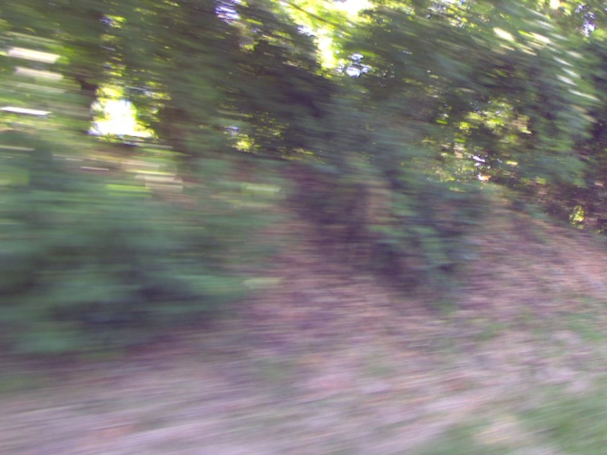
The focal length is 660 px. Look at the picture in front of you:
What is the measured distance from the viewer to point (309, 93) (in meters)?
7.75

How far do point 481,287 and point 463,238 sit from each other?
85 centimetres

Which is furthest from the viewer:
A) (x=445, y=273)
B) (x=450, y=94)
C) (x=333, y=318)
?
(x=450, y=94)

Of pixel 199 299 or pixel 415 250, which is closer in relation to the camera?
pixel 199 299

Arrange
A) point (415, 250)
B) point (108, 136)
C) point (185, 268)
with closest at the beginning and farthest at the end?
point (185, 268) → point (415, 250) → point (108, 136)

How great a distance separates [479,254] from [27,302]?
4241 millimetres

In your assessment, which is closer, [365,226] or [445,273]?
[365,226]

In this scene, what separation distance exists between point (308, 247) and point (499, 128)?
5529 mm

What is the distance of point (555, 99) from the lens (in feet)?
26.0

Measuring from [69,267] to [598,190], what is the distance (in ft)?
33.2

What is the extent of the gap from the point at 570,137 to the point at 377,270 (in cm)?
431

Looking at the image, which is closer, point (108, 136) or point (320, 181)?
point (320, 181)

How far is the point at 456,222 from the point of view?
5679 millimetres

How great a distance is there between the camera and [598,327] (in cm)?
580

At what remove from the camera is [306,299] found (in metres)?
5.02

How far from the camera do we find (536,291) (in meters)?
6.03

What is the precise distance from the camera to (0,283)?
335cm

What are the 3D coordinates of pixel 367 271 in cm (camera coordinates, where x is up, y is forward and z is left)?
(-35, 549, -55)

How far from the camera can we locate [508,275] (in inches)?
240

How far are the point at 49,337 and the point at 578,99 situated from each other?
6.63 metres

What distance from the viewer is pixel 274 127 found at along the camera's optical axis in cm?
742

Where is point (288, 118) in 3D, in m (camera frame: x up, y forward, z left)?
(1.18, 7.52, 0.14)

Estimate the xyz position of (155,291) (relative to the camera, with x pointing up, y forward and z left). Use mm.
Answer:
(-353, 3951, 829)
